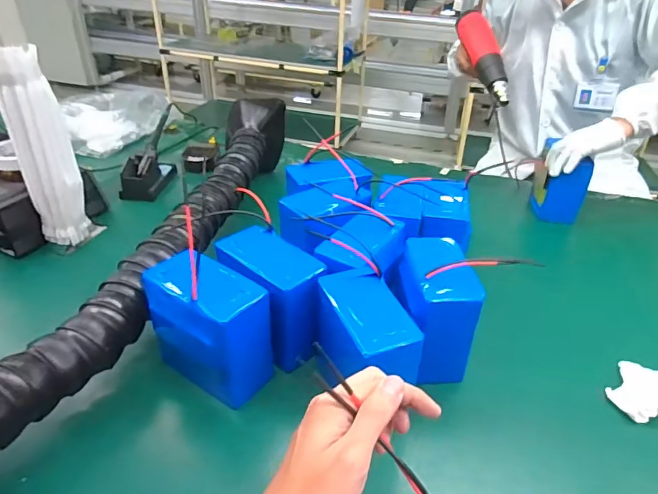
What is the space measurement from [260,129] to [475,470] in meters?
0.785

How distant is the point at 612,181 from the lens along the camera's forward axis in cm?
117.4

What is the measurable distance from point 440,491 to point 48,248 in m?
0.748

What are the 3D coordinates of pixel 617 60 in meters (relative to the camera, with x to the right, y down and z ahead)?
(0.681, -0.442, 1.029)

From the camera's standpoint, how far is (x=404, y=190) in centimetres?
71.7

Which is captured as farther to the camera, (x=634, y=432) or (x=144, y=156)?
(x=144, y=156)

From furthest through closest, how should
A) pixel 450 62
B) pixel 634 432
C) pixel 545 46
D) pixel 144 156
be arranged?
pixel 450 62, pixel 545 46, pixel 144 156, pixel 634 432

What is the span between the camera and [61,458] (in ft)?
1.734

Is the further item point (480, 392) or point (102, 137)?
point (102, 137)

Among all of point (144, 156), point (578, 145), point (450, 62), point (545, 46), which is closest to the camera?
point (578, 145)

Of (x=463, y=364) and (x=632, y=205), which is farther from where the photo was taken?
(x=632, y=205)

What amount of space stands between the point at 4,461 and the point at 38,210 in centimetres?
41.6

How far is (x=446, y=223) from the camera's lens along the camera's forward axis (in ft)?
2.305

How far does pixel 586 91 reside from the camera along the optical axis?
3.592ft

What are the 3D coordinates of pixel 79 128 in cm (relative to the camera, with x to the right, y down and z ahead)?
(-60.2, -28.8, 116.8)

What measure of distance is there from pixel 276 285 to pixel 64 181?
44.9cm

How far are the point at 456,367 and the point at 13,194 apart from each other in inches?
29.20

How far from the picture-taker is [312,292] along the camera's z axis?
1.866ft

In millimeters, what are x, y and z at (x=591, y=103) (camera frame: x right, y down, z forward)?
(658, -360, 1097)

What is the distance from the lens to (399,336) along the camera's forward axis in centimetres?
48.0

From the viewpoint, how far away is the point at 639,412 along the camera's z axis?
551 mm

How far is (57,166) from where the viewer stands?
75.0cm

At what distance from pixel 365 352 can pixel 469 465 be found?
20.4 cm
